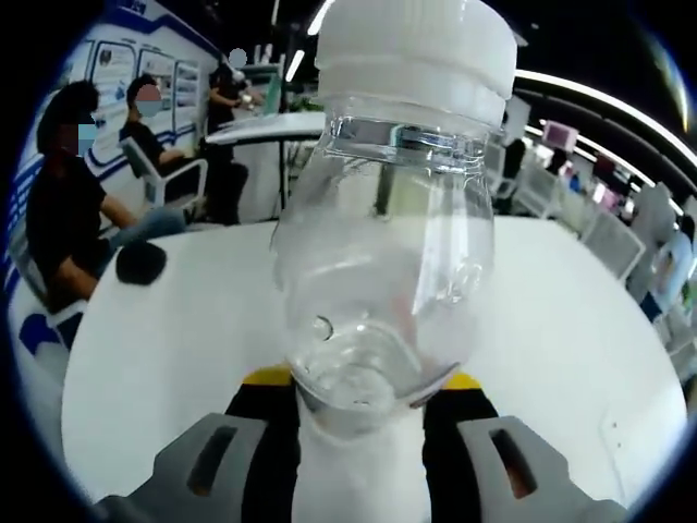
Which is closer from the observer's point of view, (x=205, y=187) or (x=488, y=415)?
(x=488, y=415)

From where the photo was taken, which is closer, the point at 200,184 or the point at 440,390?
the point at 440,390

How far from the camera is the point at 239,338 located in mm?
171

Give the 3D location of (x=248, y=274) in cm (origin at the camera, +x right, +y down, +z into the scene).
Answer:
(-12.1, 0.8, 23.4)

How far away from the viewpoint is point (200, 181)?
1.064 m

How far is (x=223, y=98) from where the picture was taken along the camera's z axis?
4.171ft

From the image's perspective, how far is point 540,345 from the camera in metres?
0.195

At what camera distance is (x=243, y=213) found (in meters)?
1.498

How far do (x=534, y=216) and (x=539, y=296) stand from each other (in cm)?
230.4

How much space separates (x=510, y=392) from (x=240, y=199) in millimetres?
1723

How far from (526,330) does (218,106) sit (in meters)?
2.247

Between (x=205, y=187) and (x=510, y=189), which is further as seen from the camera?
(x=510, y=189)

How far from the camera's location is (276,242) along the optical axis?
11.17 inches

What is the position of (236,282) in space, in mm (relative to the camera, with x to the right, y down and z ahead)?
(-130, 17, 221)

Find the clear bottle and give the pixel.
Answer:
[383,234]

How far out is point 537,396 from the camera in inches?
5.76

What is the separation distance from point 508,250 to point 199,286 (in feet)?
1.540

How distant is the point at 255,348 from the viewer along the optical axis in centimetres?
16.8
